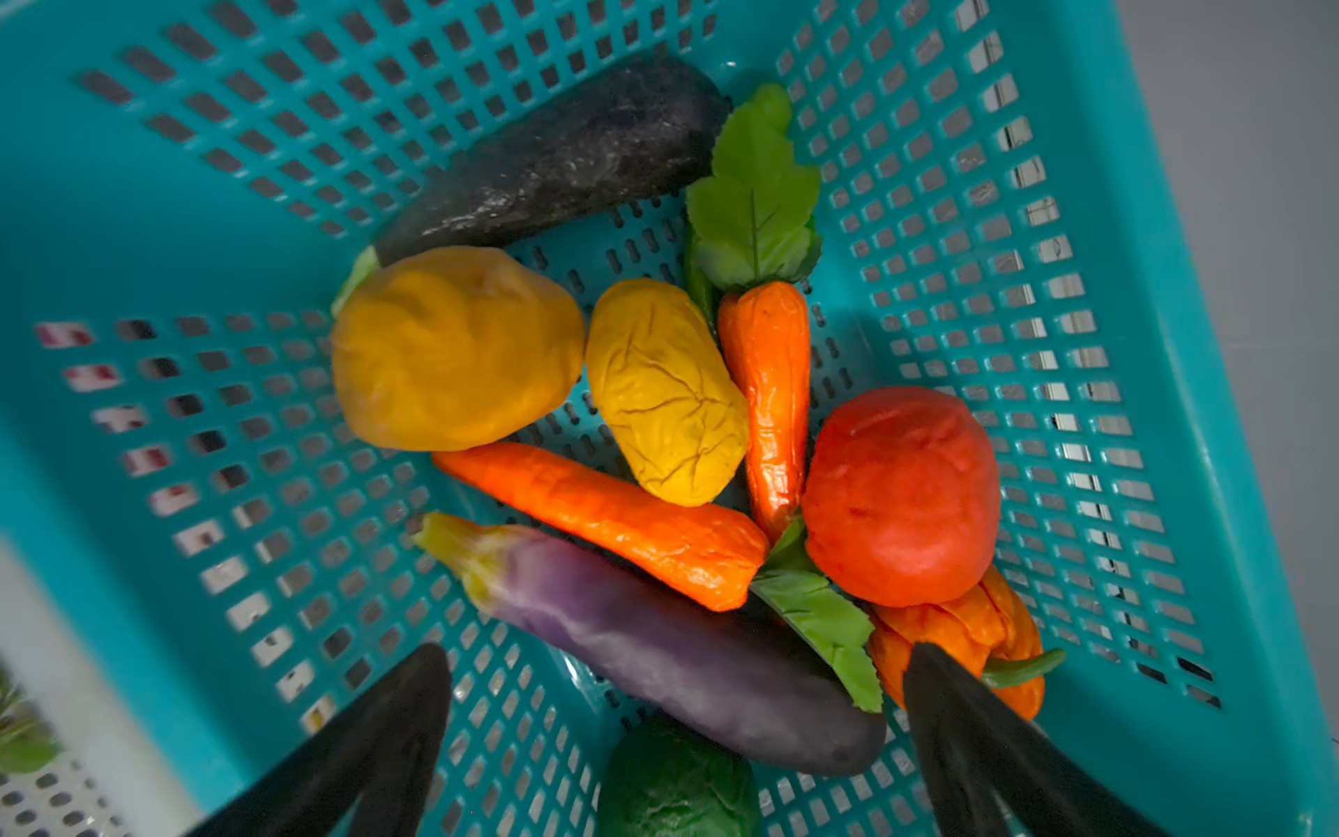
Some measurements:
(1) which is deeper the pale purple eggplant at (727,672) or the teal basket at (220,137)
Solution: The pale purple eggplant.
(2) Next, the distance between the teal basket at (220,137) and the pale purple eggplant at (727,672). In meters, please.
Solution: 0.225 m.
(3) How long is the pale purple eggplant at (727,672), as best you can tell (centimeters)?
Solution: 19.8 cm.
